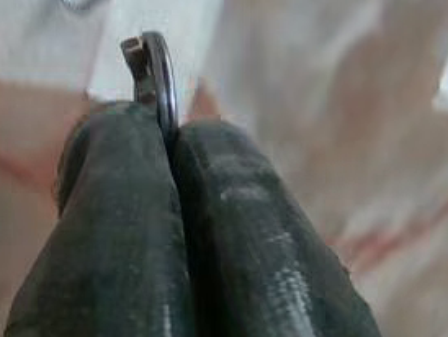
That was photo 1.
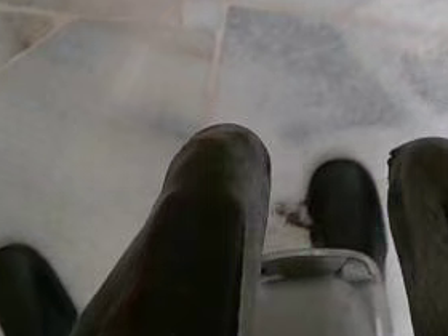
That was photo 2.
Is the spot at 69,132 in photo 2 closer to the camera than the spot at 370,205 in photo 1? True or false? false
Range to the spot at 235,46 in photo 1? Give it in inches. 6.5 inches
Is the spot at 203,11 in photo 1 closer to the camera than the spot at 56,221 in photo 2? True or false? true
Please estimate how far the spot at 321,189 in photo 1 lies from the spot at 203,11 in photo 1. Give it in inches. 3.5 inches
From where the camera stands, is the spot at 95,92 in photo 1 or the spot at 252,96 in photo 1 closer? the spot at 95,92 in photo 1
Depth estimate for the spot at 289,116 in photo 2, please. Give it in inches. 25.1 inches
